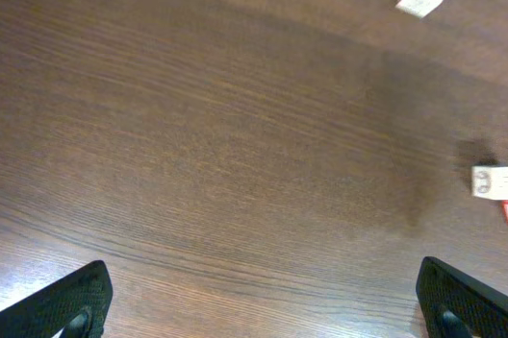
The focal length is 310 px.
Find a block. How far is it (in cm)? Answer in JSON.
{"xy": [499, 181], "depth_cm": 28.8}
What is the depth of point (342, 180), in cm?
30.9
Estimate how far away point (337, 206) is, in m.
0.309
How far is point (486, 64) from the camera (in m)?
0.312
